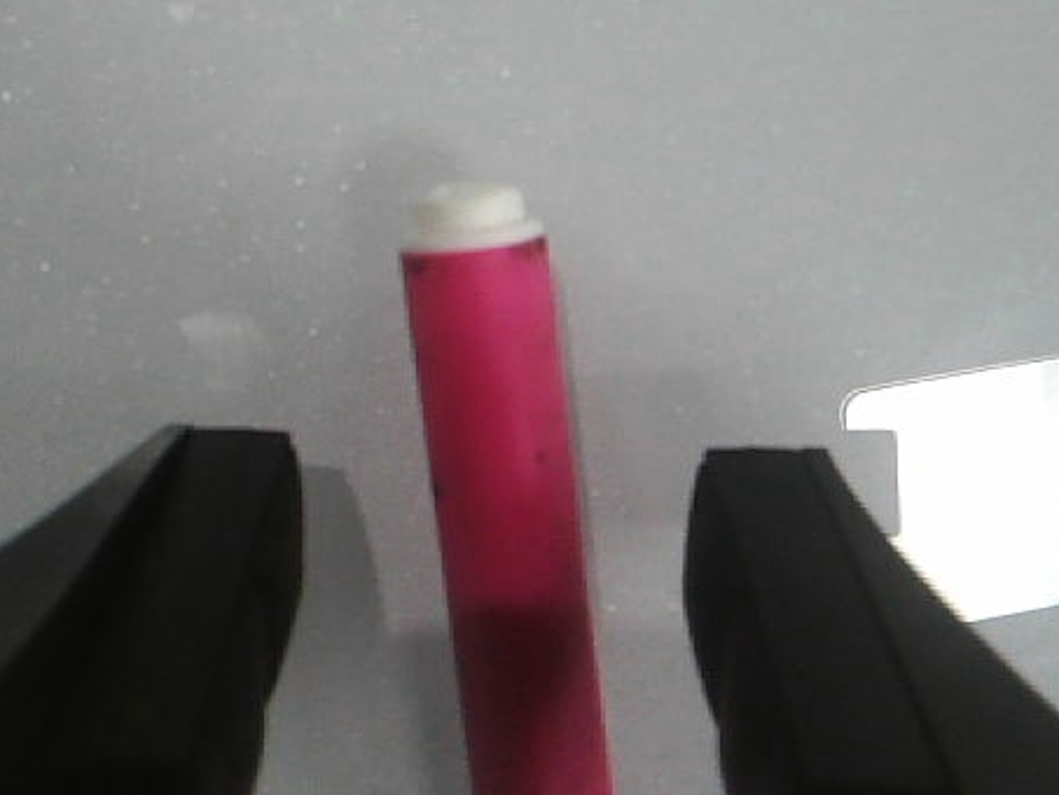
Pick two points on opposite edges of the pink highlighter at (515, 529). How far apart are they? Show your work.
Real span ≈ 1.5 cm
Edges: (440, 539), (579, 521)
Apparent span = √((579 − 440)² + (539 − 521)²) = 140 px
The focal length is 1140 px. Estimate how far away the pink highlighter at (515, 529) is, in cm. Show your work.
Distance = focal length × real span ÷ apparent span = 1140 × 1.5 ÷ 140 = 12.2 cm
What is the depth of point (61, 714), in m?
0.077
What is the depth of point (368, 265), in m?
0.130
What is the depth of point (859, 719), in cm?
7.7
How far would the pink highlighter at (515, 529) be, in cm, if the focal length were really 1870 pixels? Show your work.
Distance = focal length × real span ÷ apparent span = 1870 × 1.5 ÷ 140 = 20.0 cm
